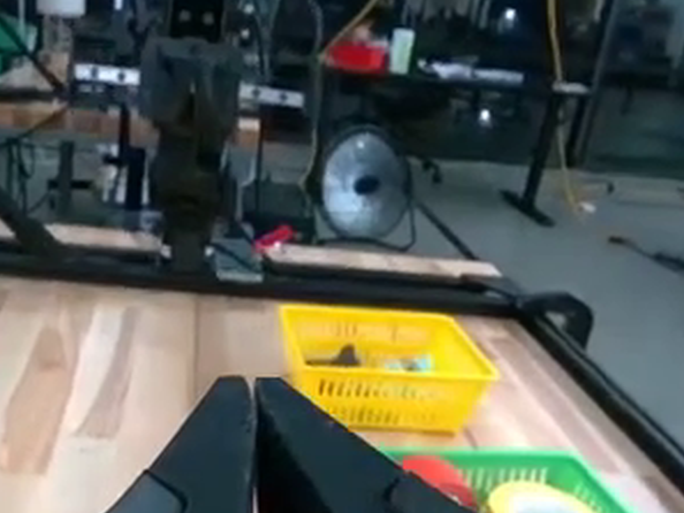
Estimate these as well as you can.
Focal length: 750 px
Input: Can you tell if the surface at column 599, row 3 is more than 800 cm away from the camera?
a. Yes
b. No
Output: b
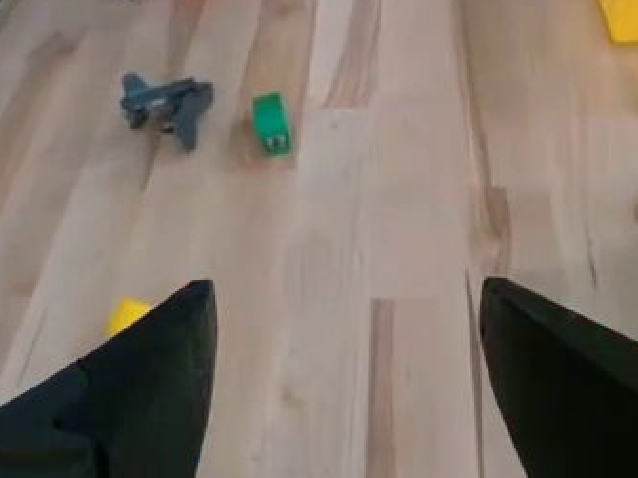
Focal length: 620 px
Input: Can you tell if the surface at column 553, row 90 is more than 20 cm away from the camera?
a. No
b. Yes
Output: b
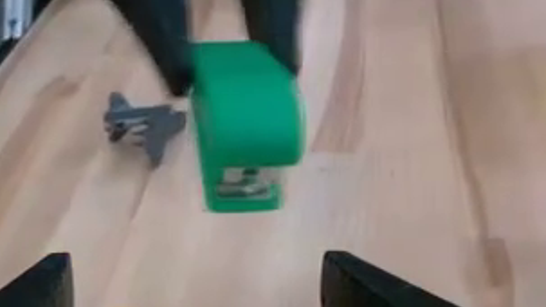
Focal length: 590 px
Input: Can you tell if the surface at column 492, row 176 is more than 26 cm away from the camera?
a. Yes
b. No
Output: a
